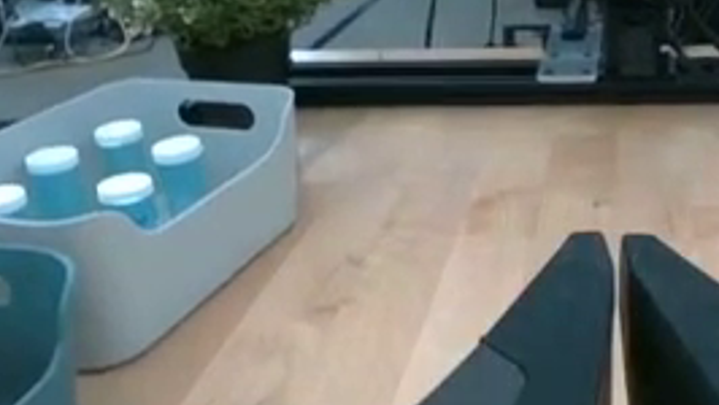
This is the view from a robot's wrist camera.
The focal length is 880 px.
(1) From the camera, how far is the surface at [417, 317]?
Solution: 44.8 cm
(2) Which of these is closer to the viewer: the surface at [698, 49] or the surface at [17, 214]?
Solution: The surface at [17, 214]
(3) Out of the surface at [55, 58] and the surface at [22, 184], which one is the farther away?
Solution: The surface at [55, 58]
